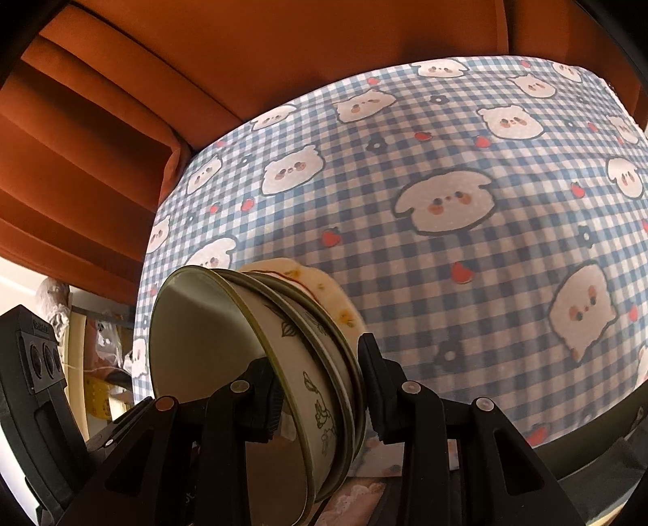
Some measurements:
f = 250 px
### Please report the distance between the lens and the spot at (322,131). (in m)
0.339 metres.

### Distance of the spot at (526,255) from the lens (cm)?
18.2 centimetres.

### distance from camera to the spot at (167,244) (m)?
0.414 metres.

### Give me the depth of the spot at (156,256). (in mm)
423 millimetres.

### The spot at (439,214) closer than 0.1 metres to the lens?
No.

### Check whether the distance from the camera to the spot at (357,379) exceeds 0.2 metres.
No.

